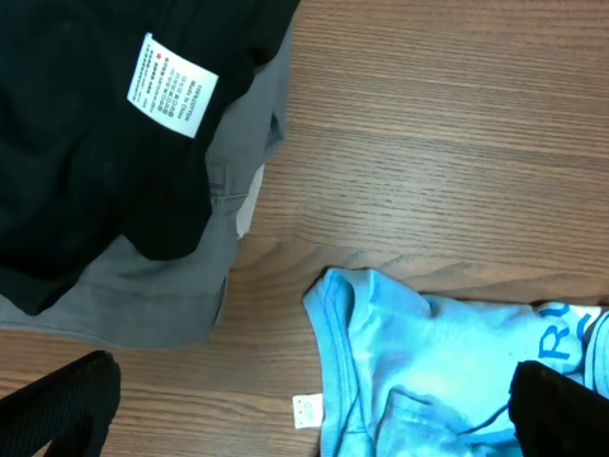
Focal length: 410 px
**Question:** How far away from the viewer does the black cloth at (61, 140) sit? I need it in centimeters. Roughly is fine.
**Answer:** 17 cm, roughly.

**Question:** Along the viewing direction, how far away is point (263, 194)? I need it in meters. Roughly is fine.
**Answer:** 0.31 m, roughly.

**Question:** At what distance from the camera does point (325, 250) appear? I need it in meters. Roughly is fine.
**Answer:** About 0.32 m from the camera.

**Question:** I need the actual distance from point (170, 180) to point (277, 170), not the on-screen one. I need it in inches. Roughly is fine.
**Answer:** 6 in

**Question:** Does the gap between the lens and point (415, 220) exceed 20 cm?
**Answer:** yes

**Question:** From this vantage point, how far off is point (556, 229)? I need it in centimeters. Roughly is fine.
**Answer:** Somewhere near 32 cm.

